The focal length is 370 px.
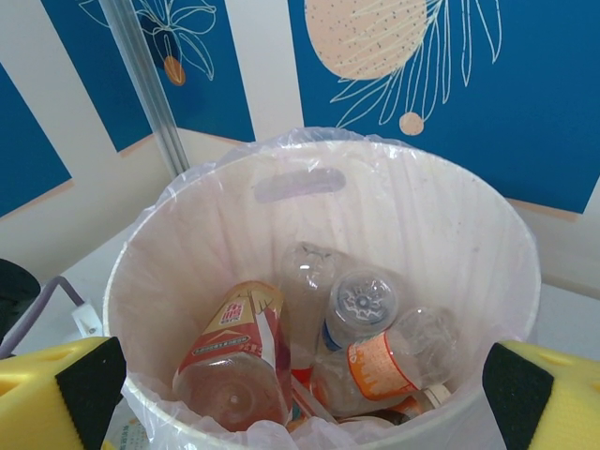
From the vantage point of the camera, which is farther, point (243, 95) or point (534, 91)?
point (243, 95)

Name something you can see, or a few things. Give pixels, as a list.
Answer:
- clear liner [322, 141]

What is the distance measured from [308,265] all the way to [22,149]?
60.1cm

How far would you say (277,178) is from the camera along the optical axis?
348mm

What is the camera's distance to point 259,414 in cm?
22.2

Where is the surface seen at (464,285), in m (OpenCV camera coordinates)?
(0.136, 0.049, 0.299)

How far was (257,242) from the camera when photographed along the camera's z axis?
0.37m

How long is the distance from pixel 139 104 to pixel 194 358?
0.73 meters

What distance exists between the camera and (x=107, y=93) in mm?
742

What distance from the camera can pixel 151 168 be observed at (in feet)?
2.88

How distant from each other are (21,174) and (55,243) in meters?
0.15

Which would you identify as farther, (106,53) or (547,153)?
(106,53)

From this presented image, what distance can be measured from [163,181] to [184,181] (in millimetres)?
660

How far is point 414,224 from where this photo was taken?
0.33 meters

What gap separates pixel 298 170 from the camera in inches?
13.62

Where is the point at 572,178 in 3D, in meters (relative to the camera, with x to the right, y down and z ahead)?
(0.332, -0.056, 0.441)

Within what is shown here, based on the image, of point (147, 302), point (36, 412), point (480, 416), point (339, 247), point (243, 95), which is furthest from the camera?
point (243, 95)

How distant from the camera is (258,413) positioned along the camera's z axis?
0.22 m
